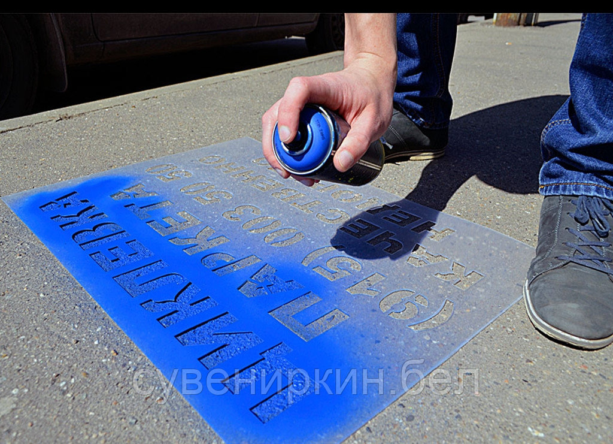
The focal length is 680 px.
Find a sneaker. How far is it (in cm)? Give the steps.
Pixel: (412, 139)
Opposite edges: (383, 135), (446, 145)
Size in the image = √((446 − 383)² + (145 − 135)²) = 64 px
Actual size ≈ 12.0 cm
Distance = focal length × actual size ÷ size in the image = 680 × 12.0 ÷ 64 = 127.5 cm
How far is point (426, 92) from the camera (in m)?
1.22
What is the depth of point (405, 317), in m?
0.88
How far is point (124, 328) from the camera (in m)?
0.85
